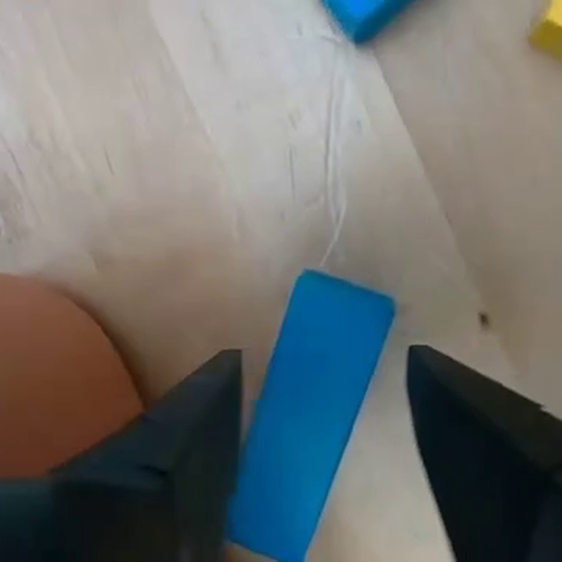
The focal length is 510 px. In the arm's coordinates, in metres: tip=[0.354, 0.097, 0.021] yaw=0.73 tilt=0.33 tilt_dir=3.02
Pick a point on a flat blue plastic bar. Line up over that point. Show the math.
Flat blue plastic bar: pixel (316, 409)
Going straight down, the gripper lands at: (334, 362)
Offset right in the image ≈ -0.005 m
Offset up in the image ≈ -0.012 m
Image right, in the arm's axes = (cos(yaw), sin(yaw)) = (cos(0.73), sin(0.73)) = (0.745, 0.667)
Image up, in the arm's axes = (-sin(yaw), cos(yaw)) = (-0.667, 0.745)
Move = offset right × image right + offset up × image up = -0.005 × (0.745, 0.667) + (-0.012) × (-0.667, 0.745) = (0.004, -0.012) m
Target = tip + move = (0.354, 0.097) + (0.004, -0.012) = (0.358, 0.085) m
Distance to move = √(0.004² + (-0.012)²) = 0.013 m
Lined up to begin with (within 0.02 m)? 0.013 < 0.02, so yes
